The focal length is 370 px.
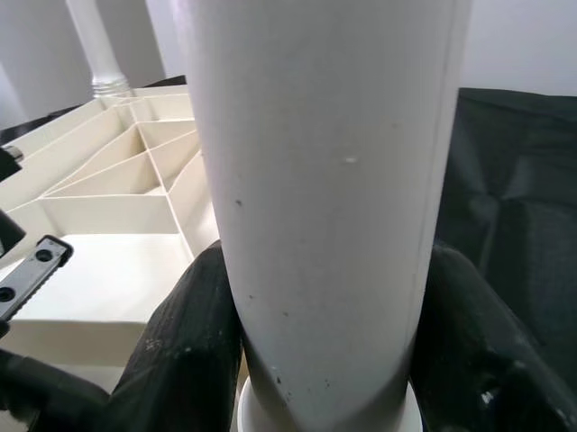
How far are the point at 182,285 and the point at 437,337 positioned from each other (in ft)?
0.15

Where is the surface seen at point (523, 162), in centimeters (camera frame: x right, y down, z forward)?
(29.1, -6.0, 44.8)

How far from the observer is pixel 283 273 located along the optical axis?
0.05 metres

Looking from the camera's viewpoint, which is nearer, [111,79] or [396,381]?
[396,381]

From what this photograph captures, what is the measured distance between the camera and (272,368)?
0.06 meters

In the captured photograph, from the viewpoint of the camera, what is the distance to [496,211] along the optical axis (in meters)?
0.35

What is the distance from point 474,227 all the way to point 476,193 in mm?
71

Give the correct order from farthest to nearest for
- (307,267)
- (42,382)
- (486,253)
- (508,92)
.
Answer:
(508,92)
(486,253)
(42,382)
(307,267)

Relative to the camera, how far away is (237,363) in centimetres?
6.6

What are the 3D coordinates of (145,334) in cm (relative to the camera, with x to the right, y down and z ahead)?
(-2.4, 2.1, 6.1)

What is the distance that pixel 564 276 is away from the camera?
270 mm

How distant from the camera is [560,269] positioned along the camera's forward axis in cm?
27.7

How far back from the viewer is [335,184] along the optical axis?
5.0 centimetres

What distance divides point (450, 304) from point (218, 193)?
0.138 ft

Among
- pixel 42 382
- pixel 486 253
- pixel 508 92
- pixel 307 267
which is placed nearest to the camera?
pixel 307 267

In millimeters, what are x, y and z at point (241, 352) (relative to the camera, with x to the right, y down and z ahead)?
(-9, 27, 69)

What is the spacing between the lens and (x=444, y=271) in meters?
0.07

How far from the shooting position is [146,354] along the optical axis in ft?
0.19

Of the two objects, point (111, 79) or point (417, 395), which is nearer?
point (417, 395)

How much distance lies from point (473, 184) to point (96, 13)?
1.834 ft

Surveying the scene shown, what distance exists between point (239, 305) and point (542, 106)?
22.10 inches

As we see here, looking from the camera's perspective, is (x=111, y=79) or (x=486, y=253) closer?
(x=486, y=253)
